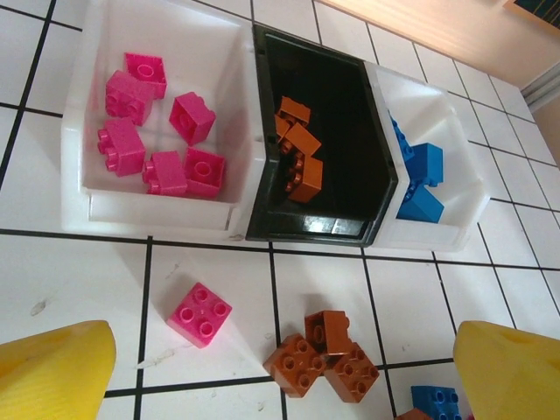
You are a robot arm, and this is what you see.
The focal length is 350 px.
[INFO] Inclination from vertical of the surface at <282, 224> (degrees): 41
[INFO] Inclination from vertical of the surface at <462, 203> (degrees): 2
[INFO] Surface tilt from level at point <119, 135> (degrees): 2
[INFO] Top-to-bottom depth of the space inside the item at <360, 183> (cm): 7.1
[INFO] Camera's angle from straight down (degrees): 37
